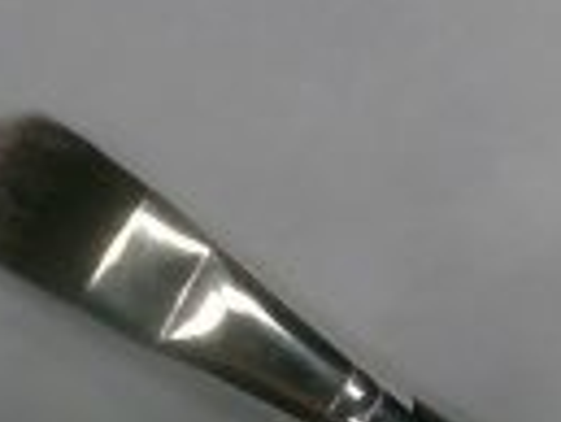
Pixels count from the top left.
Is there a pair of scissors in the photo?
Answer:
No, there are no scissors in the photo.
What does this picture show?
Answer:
A brush with dark bristles and a shiny metal ferrule lies diagonally against a plain grey background.
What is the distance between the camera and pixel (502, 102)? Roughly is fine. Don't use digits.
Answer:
fifteen centimetres
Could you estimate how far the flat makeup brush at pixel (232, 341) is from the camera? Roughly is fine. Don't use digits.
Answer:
thirteen centimetres
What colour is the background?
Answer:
The background is grey.
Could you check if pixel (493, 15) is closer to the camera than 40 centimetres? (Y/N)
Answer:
Y
